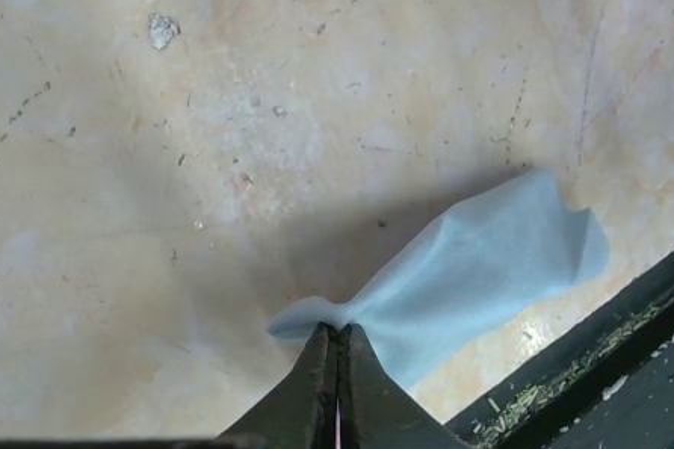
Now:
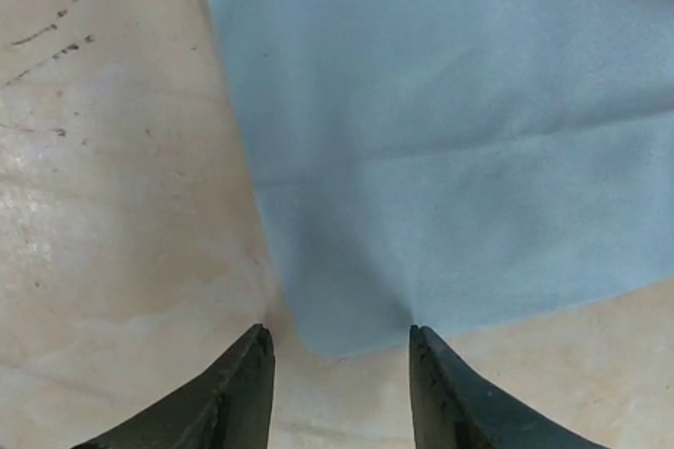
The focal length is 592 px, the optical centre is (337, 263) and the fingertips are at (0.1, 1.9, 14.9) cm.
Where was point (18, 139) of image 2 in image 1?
out of view
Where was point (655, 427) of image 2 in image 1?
[499, 356]
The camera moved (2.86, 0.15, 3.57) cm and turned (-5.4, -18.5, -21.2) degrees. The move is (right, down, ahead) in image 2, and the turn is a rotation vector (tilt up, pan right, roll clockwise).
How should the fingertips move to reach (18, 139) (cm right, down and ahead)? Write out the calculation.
Same point in image 1: out of view, so can't triangulate
Estimated depth ≈ 13.0 cm
Right of the camera = (x - centre x) · depth / focal length = (18 - 337) · 13.0 / 592 = -7.0 cm
Down from the camera = (y - centre y) · depth / focal length = (139 - 263) · 13.0 / 592 = -2.7 cm
Offset = (right, down, depth) - fingertips = (-7.0, -2.7, 13.0) - (0.1, 1.9, 14.9) = (-7.1, -4.6, -1.9) cm
Would the fingertips close on that exact spot? no
